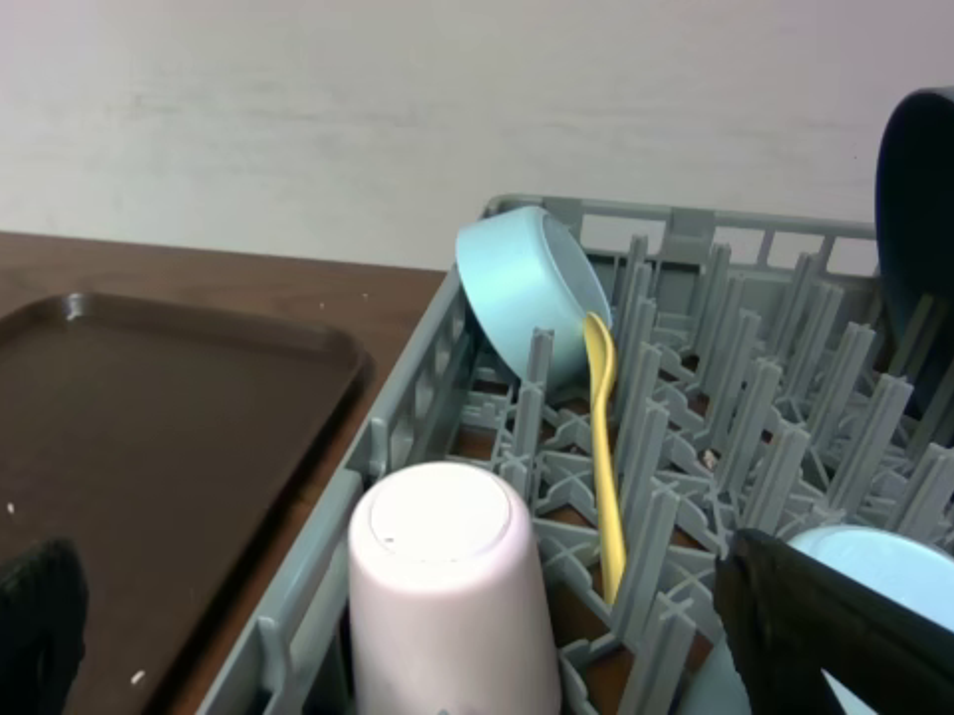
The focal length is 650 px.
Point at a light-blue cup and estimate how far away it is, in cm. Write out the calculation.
Position in the image: (529, 281)
Opposite edges: (496, 216), (576, 376)
Apparent size = sqrt((576 - 496)^2 + (376 - 216)^2) = 179 px
Physical size ≈ 10.5 cm
Depth = focal length * physical size / apparent size = 650 * 10.5 / 179 = 38.1 cm
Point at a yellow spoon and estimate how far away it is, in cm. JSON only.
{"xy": [601, 350], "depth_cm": 34.5}
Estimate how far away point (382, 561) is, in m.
0.185
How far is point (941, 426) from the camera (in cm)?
34.0
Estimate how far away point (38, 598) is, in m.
0.084
